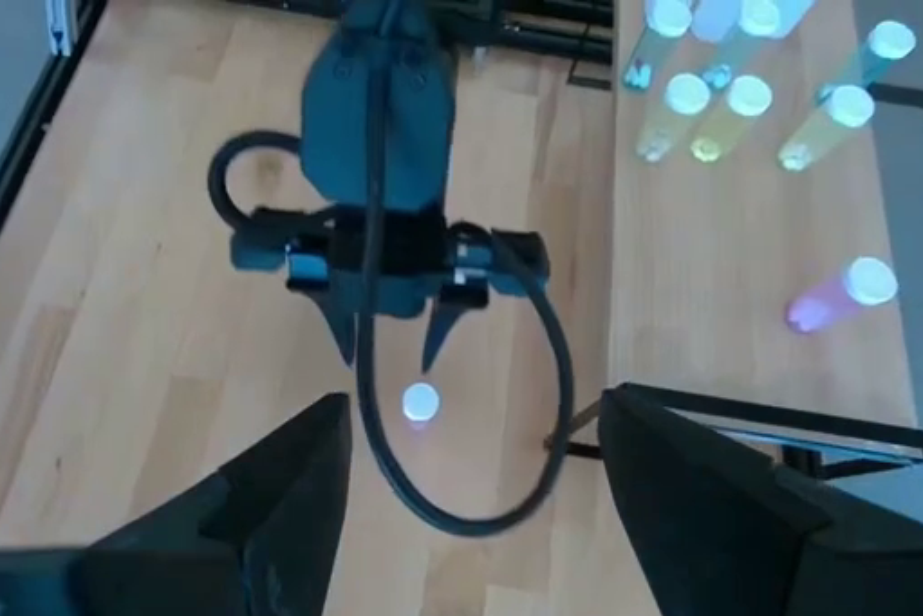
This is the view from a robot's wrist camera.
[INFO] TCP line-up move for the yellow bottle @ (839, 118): Right 25.2 centimeters / up 4.9 centimeters
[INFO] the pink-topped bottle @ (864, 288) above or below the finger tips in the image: Above
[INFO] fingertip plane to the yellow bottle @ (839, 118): 29.1 centimeters
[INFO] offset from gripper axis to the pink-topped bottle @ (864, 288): Right 23.3 centimeters / down 3.9 centimeters
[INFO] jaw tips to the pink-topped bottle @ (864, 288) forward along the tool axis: 21.0 centimeters
